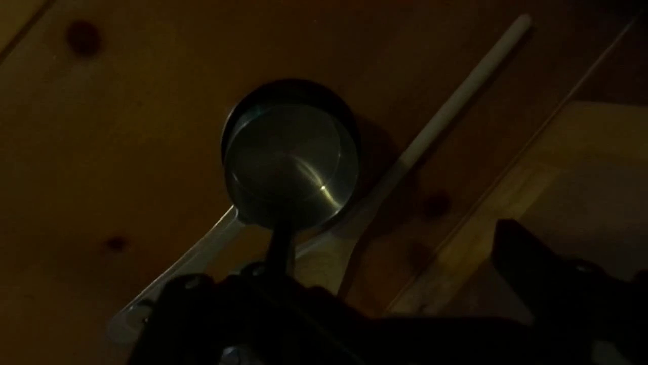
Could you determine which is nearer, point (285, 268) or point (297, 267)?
point (285, 268)

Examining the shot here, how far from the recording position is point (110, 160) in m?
0.221

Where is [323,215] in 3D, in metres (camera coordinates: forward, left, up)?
(0.223, 0.002, -0.018)

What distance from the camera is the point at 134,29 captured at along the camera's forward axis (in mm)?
209

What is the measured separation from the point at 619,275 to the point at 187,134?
0.265 metres

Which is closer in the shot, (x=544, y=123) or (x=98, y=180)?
(x=98, y=180)

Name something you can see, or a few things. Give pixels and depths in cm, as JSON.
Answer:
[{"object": "wooden spoon", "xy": [455, 103], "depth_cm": 27.9}, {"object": "long handle", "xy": [204, 251], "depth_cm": 23.9}]

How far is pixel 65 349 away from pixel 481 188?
326 millimetres

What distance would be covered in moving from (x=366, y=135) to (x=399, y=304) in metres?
0.143

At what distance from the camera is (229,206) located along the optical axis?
25.2 centimetres

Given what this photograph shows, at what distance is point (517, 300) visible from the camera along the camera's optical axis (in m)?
0.244

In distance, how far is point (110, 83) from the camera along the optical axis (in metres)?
0.211

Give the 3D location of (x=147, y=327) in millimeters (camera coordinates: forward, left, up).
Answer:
(90, 44, -34)

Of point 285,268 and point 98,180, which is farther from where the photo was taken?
point 98,180

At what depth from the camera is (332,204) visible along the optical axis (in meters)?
0.224

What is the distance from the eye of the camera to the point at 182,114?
22.8 cm

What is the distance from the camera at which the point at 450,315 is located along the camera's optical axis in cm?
27.2

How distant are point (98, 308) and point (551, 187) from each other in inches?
12.88
